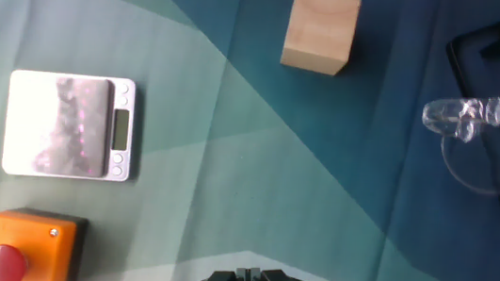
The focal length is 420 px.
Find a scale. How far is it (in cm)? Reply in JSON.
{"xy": [70, 111], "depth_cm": 42.5}
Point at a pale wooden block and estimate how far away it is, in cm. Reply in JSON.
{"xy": [319, 39], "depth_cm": 38.8}
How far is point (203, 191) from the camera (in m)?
0.441
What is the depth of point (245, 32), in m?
0.447
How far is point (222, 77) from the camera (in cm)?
44.5
